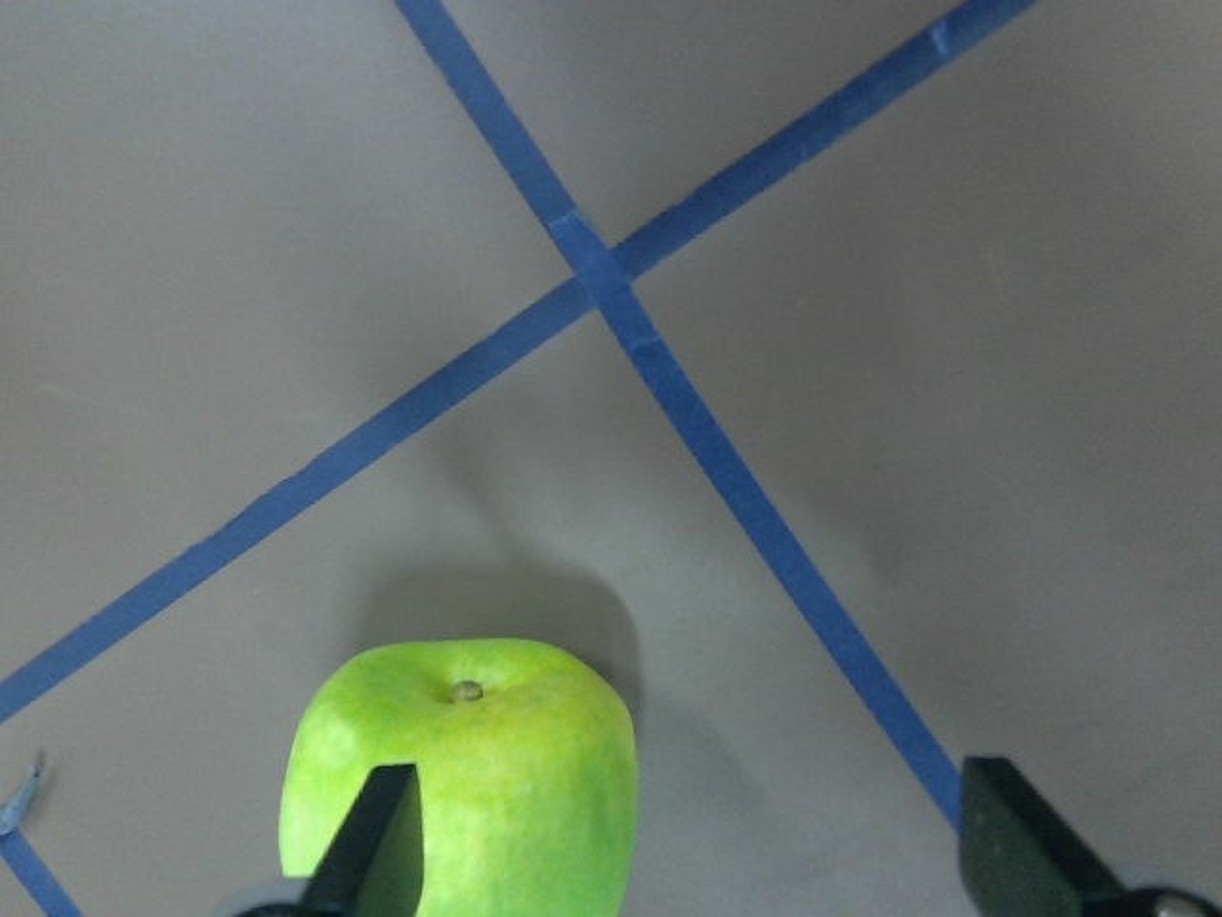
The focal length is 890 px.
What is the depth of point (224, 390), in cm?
23.6
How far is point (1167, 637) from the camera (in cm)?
22.5
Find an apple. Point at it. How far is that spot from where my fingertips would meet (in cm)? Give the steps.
Where the fingertips would meet: pixel (684, 779), depth: about 16.0 cm
Apple: pixel (516, 734), depth: about 18.2 cm
Ahead = object depth - fingertip depth = 18.2 - 16.0 = 2.2 cm
Right of the fingertips: about -3.3 cm
Down from the fingertips: about -0.2 cm
Total distance = sqrt(ahead^2 + right^2 + down^2) = sqrt(2.2^2 + (-3.3)^2 + (-0.2)^2) = 4.0 cm
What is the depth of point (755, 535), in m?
0.230
